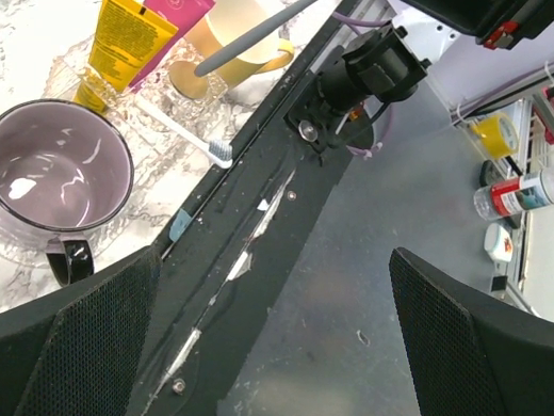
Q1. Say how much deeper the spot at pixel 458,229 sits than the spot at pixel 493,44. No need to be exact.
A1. 50 cm

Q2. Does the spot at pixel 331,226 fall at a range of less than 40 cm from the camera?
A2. No

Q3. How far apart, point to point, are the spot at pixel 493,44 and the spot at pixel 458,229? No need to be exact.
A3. 56 cm

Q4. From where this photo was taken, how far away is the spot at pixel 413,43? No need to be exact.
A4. 46 cm

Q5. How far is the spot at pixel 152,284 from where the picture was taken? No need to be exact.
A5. 15 cm

